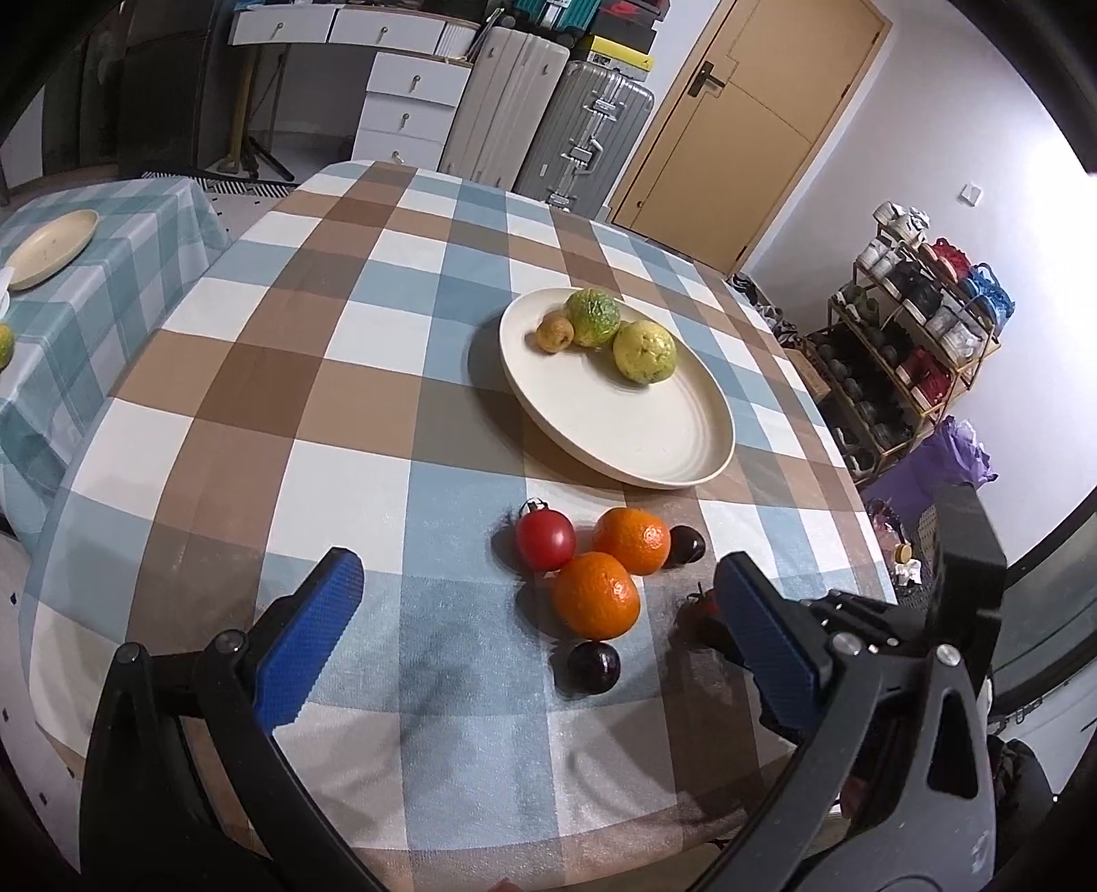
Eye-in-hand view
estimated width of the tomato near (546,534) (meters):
0.032
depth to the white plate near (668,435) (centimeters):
34.2
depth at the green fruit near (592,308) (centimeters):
34.8
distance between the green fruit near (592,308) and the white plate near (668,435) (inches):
4.9
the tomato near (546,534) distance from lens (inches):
8.6
